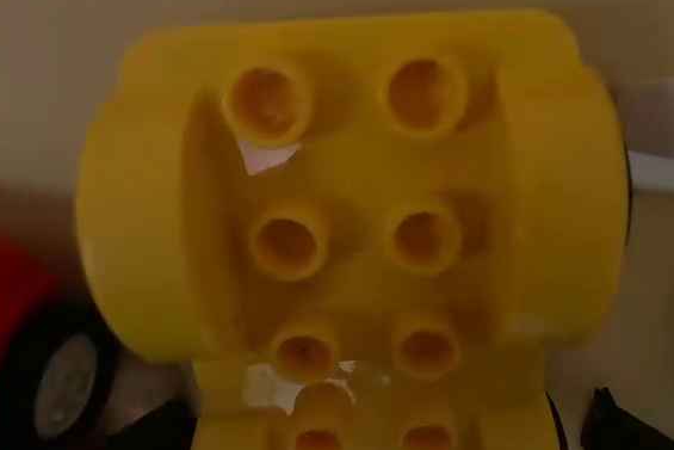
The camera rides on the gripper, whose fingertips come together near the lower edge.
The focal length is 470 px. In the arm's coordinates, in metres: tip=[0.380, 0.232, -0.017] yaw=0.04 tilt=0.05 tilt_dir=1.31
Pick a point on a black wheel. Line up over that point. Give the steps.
Black wheel: at (66, 381)
Where the gripper would land: (384, 429)
Gap right in the image ≈ -0.054 m
Gap up in the image ≈ 0.019 m
Image right, in the arm's axes = (cos(yaw), sin(yaw)) = (cos(0.04), sin(0.04)) = (0.999, 0.040)
Image up, in the arm's axes = (-sin(yaw), cos(yaw)) = (-0.040, 0.999)
Move = gap right * image right + gap up * image up = -0.054 * (0.999, 0.040) + 0.019 * (-0.040, 0.999) = (-0.055, 0.017) m
Target = tip + move = (0.380, 0.232) + (-0.055, 0.017) = (0.325, 0.249) m
Distance to move = sqrt((-0.055)^2 + 0.017^2) = 0.058 m
Lined up already (within 0.02 m)? 0.058 >= 0.02, so no
